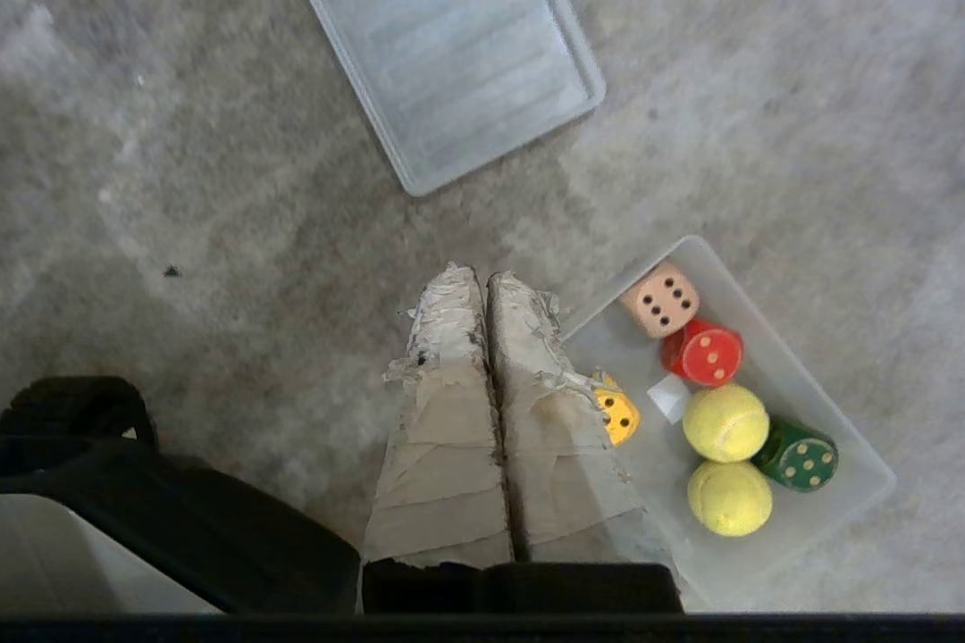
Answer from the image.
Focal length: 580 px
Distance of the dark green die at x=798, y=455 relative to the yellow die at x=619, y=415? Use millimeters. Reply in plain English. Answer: 149 mm
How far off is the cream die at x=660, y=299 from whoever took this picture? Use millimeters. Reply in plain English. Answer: About 446 mm from the camera.
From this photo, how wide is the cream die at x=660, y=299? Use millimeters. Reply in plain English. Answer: Roughly 51 mm.
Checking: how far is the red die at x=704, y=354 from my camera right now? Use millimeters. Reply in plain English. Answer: It's 452 mm away.
